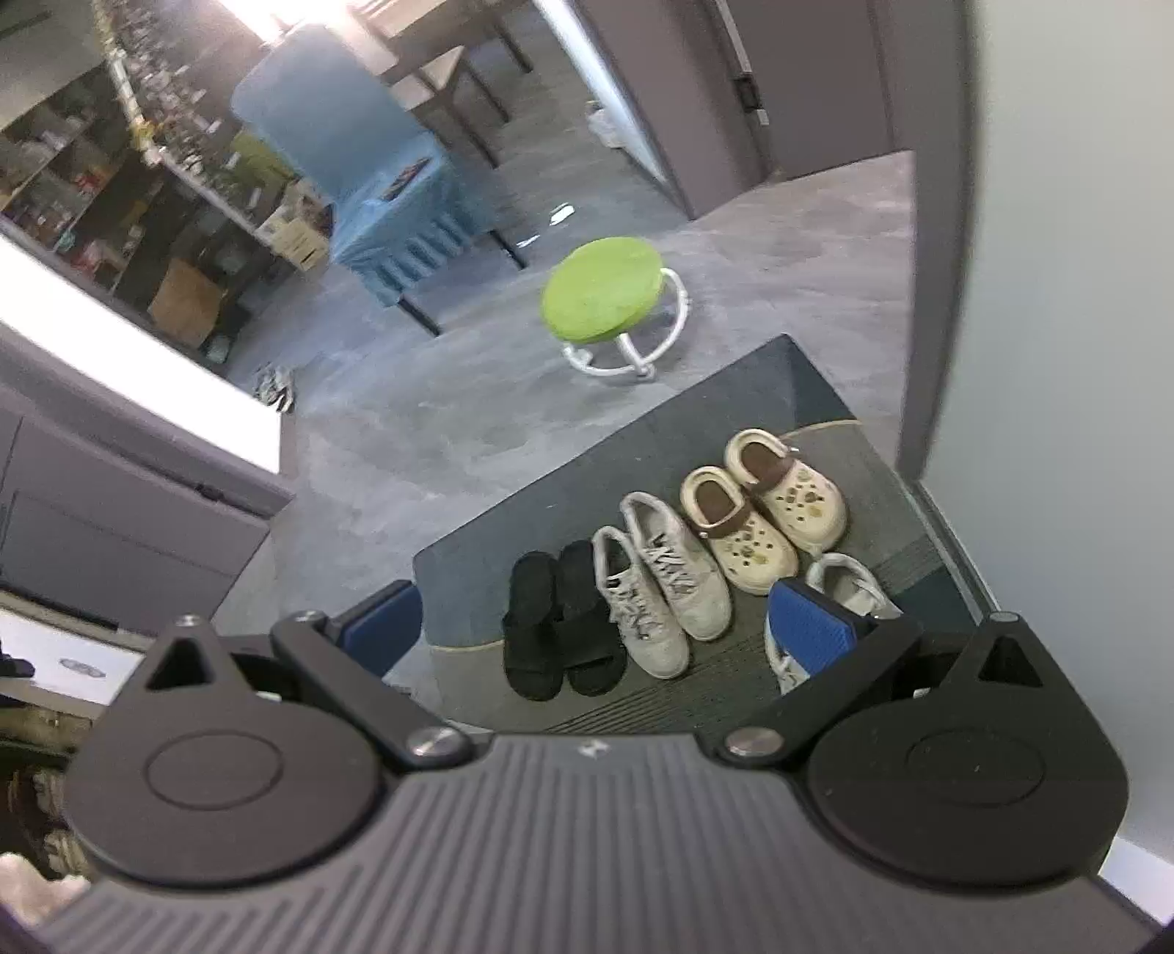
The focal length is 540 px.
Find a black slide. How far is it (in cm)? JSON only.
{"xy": [532, 664], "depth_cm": 94.7}
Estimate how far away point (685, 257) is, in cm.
125.1
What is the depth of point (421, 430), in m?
1.420
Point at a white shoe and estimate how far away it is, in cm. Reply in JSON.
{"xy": [695, 588], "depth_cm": 84.8}
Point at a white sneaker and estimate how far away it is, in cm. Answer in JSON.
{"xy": [654, 637], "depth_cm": 83.8}
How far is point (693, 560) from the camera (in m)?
0.867
